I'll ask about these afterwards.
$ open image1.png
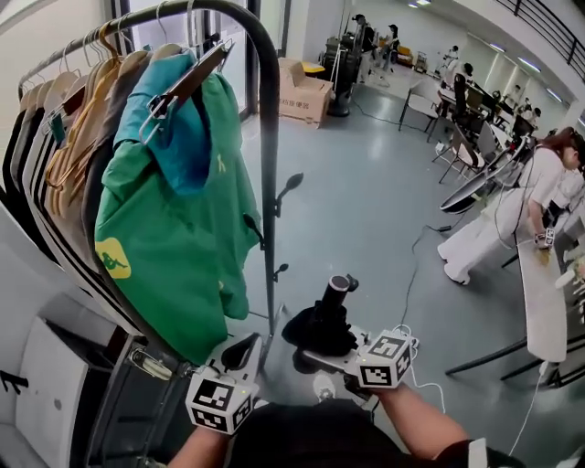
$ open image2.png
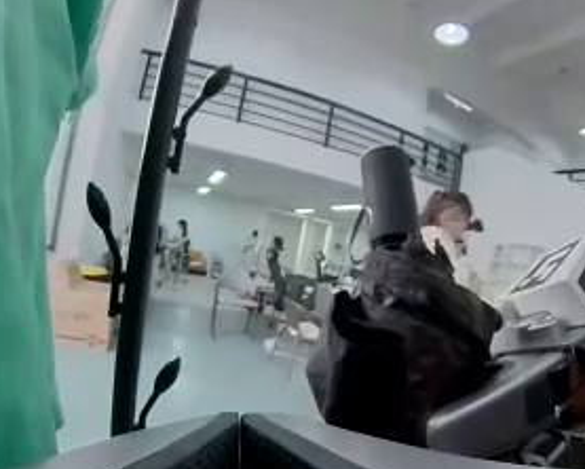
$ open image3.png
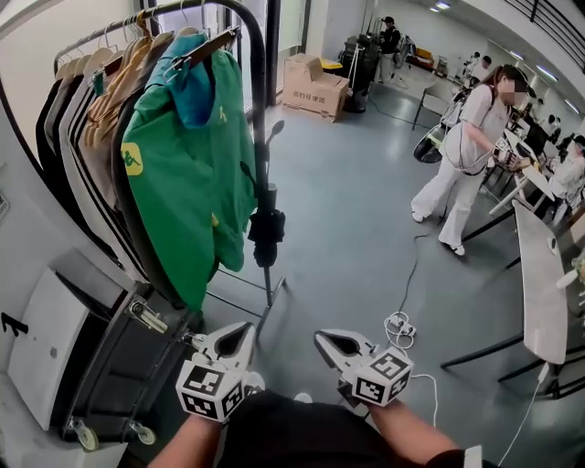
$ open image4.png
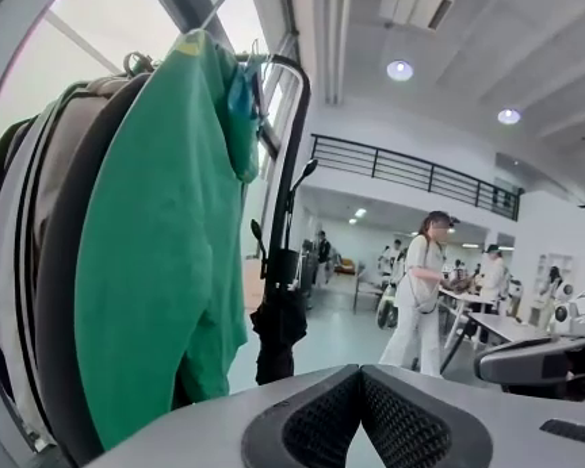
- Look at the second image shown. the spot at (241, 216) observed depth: 489 cm
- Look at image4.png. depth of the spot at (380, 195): 446 cm
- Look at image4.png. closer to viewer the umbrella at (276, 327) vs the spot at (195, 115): The spot at (195, 115)
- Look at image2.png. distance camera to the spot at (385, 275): 17 cm
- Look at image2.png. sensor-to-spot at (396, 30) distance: 507 cm
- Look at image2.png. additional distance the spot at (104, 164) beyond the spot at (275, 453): 329 cm
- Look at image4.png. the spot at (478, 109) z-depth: 344 cm
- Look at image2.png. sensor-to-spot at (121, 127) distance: 378 cm
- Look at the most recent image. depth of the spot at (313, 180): 493 cm
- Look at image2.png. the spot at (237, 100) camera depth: 463 cm
